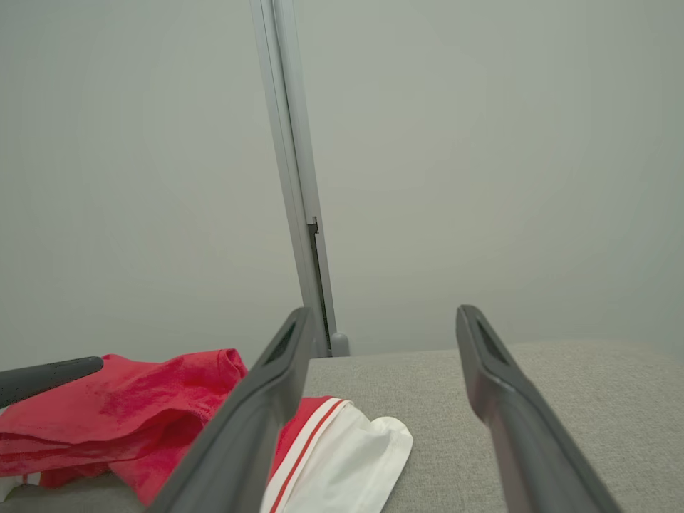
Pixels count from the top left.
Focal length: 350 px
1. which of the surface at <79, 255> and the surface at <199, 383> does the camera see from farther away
surface at <79, 255>
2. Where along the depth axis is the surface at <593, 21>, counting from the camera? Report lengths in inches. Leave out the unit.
22
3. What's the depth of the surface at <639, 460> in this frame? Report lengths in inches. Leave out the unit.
9
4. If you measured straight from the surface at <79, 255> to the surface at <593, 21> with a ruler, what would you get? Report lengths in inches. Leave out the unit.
42
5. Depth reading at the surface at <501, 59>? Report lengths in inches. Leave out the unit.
24
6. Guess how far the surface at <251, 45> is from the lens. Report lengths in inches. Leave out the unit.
25
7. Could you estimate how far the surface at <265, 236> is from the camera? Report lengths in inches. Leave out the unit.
29
